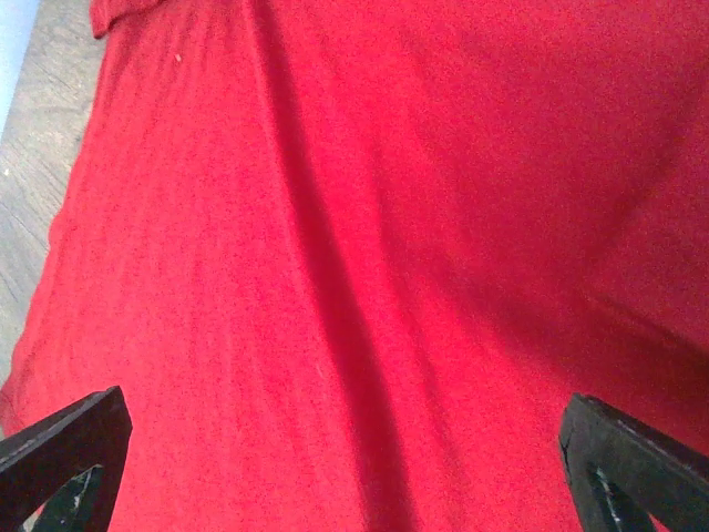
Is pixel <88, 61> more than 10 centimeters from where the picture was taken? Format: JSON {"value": true}
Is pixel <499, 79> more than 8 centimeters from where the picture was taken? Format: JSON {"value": true}
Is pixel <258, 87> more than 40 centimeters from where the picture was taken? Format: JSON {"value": false}
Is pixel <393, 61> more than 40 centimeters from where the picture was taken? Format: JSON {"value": false}
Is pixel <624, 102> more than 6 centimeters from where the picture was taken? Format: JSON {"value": true}
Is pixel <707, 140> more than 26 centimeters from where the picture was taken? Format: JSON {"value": false}
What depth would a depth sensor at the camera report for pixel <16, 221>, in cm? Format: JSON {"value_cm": 42}
